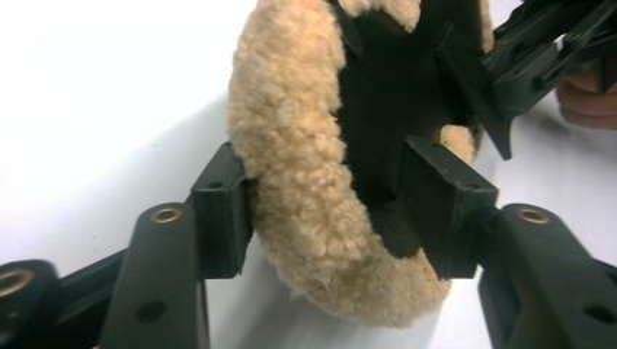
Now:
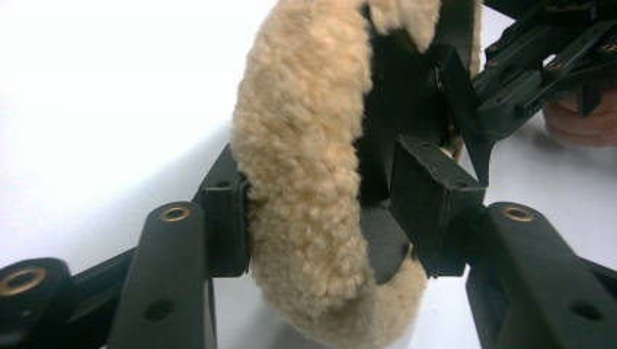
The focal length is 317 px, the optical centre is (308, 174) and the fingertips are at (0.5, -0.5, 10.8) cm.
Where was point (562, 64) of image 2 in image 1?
[580, 35]
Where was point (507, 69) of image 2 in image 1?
[517, 47]
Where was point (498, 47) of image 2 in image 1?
[506, 27]
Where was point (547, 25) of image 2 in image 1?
[558, 3]
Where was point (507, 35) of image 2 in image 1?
[515, 16]
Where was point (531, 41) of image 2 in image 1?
[542, 19]
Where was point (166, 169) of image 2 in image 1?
[173, 134]
